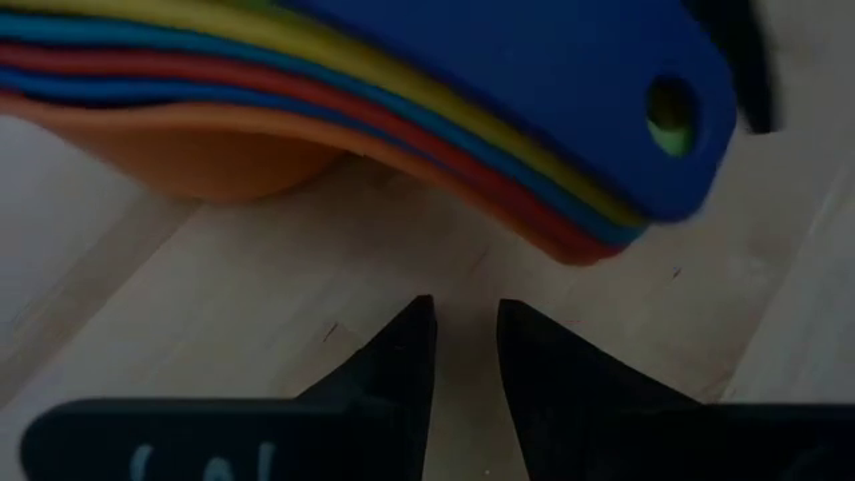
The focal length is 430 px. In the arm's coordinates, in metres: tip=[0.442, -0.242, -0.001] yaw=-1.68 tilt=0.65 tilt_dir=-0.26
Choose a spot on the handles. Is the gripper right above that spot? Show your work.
Handles: at (587, 159)
Spot straight below the gripper: (470, 319)
Gap right in the picture ≈ 0.004 m
Gap up in the picture ≈ 0.013 m
Picture right, in the arm's axes = (cos(yaw), sin(yaw)) = (cos(-1.68), sin(-1.68)) = (-0.109, -0.994)
Picture up, in the arm's axes = (-sin(yaw), cos(yaw)) = (0.994, -0.109)
Move = gap right × picture right + gap up × picture up = 0.004 × (-0.109, -0.994) + 0.013 × (0.994, -0.109) = (0.012, -0.005) m
New position = tip + move = (0.442, -0.242) + (0.012, -0.005) = (0.454, -0.247) m
Length of the move = √(0.012² + (-0.005)²) = 0.013 m
Lined up (within 0.02 m)? 0.013 < 0.02, so yes
